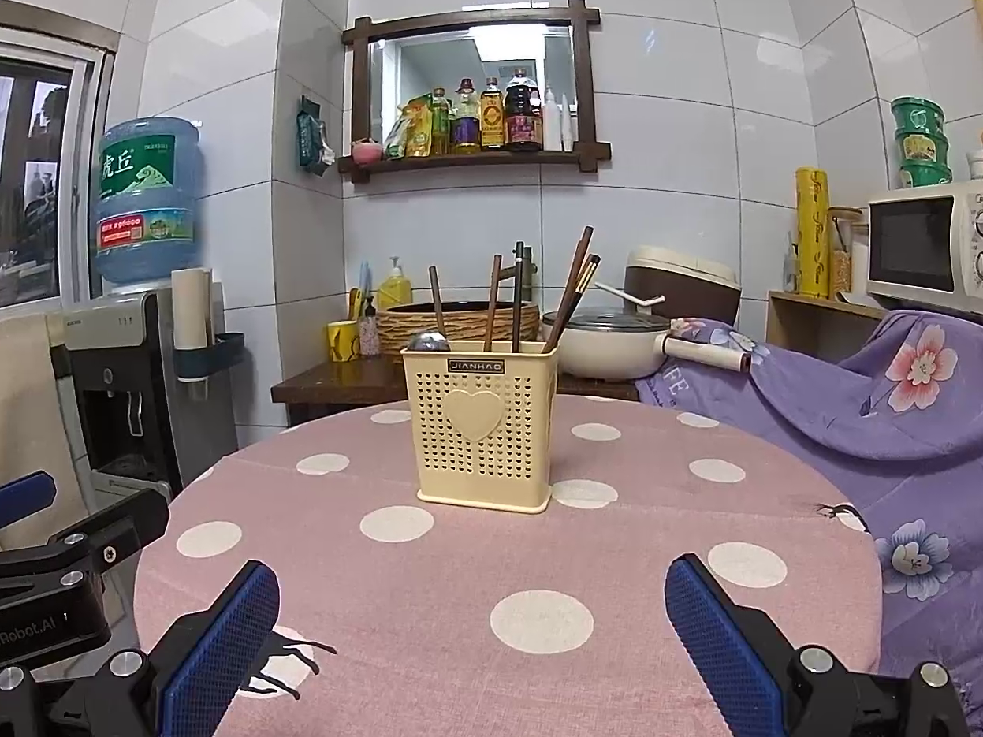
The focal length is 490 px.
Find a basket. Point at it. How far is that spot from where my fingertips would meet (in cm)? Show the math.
Where the fingertips would meet: at (477, 556), depth ~ 12.9 cm
Basket: at (480, 406), depth ~ 44.0 cm
Forward = object depth - fingertip depth = 44.0 - 12.9 = 31.1 cm
Right of the fingertips ~ 0.5 cm
Down from the fingertips ~ -5.1 cm
Straight-line distance = sqrt(forward**2 + right**2 + down**2) = sqrt(31.1**2 + 0.5**2 + (-5.1)**2) = 31.5 cm
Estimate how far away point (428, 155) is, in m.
1.173
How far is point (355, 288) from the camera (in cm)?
135.8
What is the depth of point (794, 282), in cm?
113.9
